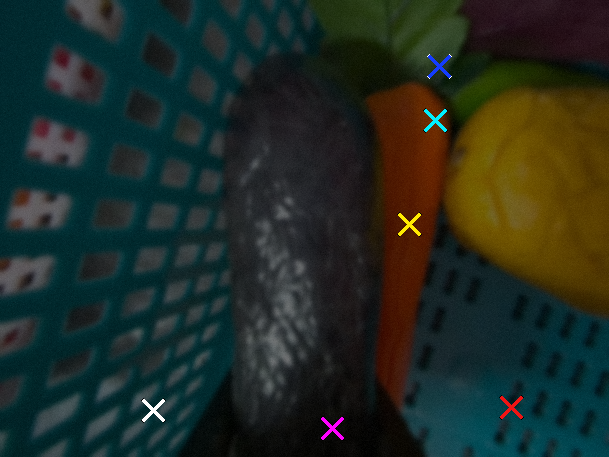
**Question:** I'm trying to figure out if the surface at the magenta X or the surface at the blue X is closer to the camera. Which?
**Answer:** The surface at the magenta X

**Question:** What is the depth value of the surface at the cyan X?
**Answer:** 83 millimeters

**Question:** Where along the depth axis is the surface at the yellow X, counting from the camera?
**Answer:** 83 millimeters

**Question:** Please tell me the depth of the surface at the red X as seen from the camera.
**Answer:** 122 millimeters

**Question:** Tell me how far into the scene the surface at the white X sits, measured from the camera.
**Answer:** 98 millimeters

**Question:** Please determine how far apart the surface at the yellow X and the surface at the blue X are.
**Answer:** 45 millimeters

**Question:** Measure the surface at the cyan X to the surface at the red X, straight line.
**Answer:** 109 millimeters

